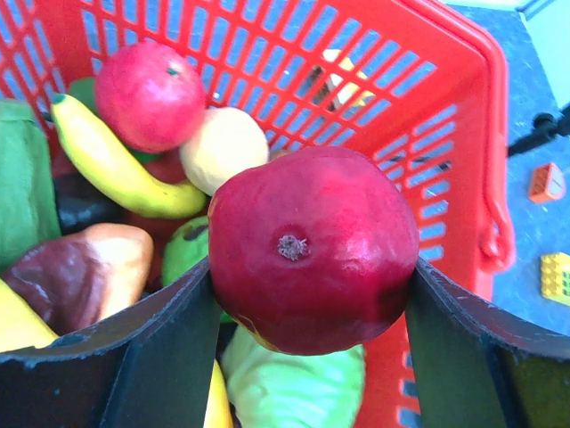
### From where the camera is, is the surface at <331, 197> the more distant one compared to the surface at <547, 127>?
No.

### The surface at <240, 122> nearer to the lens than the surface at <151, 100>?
No.

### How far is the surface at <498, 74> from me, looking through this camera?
Depth: 239 mm.

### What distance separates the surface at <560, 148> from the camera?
Around 644 mm.

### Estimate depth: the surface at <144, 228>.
Estimated at 325 mm.

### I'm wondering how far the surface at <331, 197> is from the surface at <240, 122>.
~242 mm

